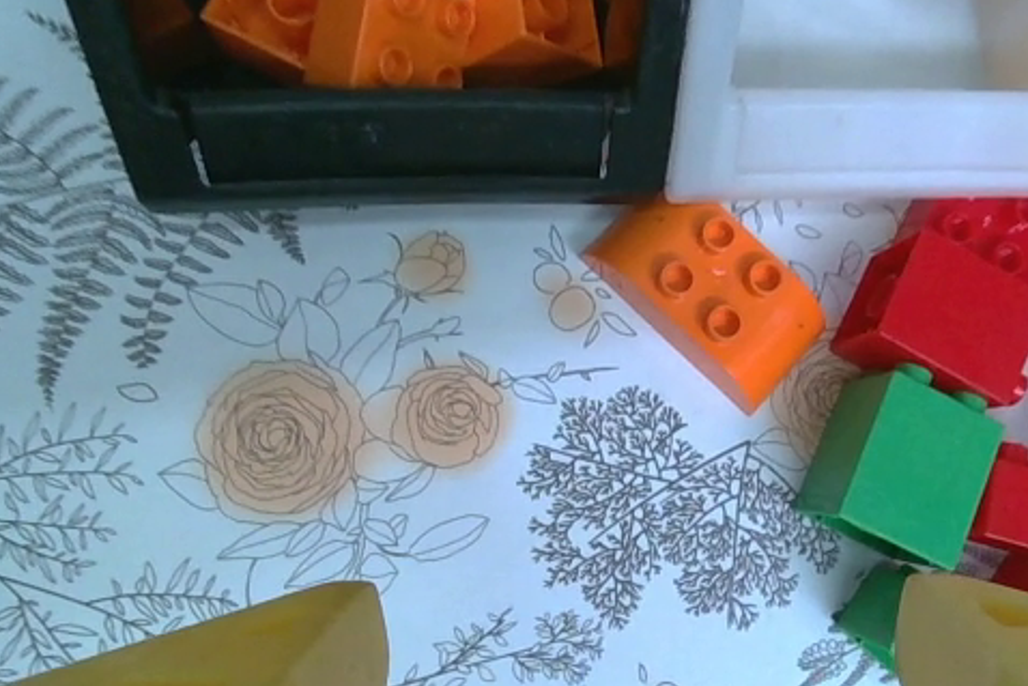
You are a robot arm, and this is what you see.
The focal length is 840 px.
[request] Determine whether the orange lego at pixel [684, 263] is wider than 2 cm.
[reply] yes
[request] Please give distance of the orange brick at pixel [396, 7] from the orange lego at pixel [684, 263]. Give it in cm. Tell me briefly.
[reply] I get 9.0 cm.
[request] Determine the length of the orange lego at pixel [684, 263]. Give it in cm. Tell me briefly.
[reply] My estimate is 5.8 cm.
